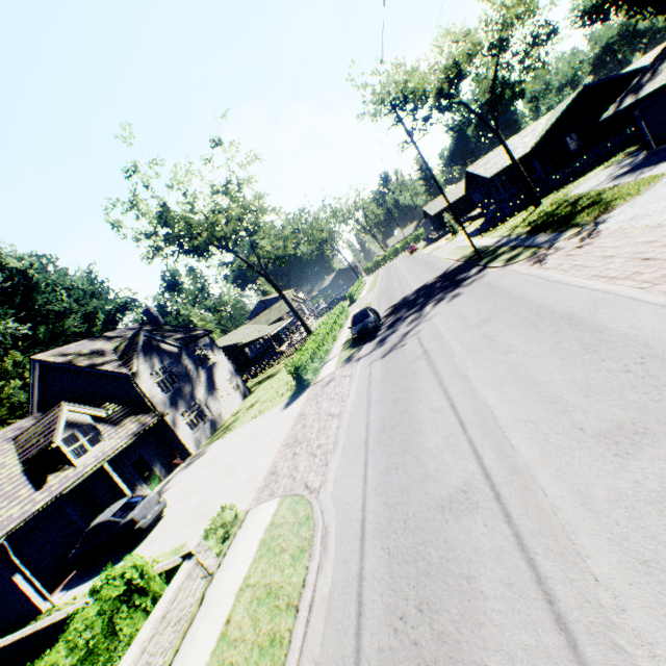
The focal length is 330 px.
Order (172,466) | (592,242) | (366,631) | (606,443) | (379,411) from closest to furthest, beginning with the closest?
(366,631) < (606,443) < (379,411) < (592,242) < (172,466)

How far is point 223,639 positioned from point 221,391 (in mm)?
24000

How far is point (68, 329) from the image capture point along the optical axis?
47.6 meters

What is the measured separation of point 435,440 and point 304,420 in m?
8.08

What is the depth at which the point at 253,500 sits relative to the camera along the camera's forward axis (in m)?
11.0

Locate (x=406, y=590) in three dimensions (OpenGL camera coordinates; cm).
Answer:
(112, -394, -509)

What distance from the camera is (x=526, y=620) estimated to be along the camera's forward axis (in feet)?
12.8

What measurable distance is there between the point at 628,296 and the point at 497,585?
8.01 m

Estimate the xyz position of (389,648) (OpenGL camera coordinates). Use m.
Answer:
(0.77, -4.27, -4.50)

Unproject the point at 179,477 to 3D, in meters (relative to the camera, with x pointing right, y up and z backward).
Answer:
(-8.97, -8.42, -19.45)

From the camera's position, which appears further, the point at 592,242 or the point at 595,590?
the point at 592,242

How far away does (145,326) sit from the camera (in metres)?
31.0

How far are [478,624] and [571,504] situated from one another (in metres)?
2.09

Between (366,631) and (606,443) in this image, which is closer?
(366,631)

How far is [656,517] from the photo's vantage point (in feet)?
13.2

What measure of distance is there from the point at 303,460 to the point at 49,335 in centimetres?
5809

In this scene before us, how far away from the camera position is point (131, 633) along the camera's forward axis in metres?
6.76

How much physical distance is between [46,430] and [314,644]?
17966 millimetres

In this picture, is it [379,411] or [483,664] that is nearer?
[483,664]

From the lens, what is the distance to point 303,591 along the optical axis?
613cm

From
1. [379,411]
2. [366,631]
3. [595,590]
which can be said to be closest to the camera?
[595,590]

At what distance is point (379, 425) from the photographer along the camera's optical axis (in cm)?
1038

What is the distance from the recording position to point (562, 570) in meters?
4.11
